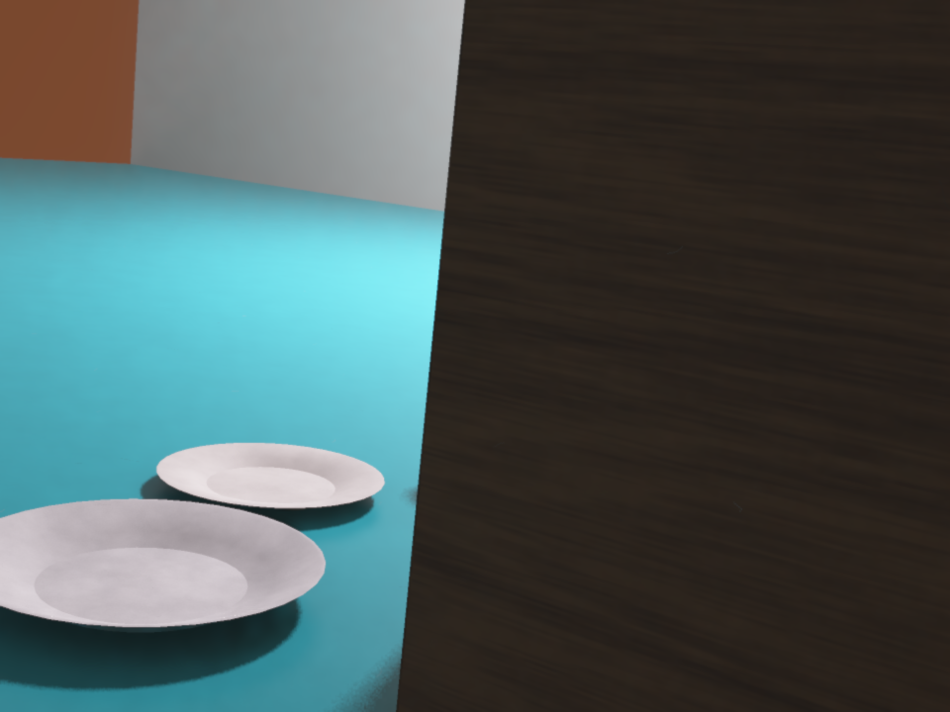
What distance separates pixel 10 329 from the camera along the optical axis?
1638mm

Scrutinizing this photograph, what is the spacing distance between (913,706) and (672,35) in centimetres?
23.8

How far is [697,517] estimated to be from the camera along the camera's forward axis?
440 millimetres

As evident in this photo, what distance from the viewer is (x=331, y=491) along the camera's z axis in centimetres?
106.2

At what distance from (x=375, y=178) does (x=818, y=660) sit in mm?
4693

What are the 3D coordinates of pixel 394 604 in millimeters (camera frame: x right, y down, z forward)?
(-54, 167, 839)

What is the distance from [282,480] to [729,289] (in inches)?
28.16

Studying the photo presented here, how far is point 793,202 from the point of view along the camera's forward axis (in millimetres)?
411

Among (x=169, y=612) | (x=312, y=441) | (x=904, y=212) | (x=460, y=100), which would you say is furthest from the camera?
(x=312, y=441)

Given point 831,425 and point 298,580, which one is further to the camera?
point 298,580

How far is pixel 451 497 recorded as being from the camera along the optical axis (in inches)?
19.63

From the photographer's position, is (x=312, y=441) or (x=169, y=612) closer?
(x=169, y=612)

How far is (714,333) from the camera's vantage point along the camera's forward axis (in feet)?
1.411

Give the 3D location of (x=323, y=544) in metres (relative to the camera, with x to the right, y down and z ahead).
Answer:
(-0.115, 0.143, 0.942)

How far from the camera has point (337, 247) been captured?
3.083 metres

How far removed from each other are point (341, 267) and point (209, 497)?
5.703 feet

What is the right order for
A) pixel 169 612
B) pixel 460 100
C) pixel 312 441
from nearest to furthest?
1. pixel 460 100
2. pixel 169 612
3. pixel 312 441

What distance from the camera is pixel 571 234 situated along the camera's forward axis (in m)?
0.458

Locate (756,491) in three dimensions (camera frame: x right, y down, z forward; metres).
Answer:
(0.097, 0.047, 0.427)

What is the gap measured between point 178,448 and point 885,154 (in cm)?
88.1

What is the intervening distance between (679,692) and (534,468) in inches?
3.83

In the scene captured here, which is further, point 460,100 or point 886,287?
point 460,100

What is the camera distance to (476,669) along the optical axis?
500 millimetres
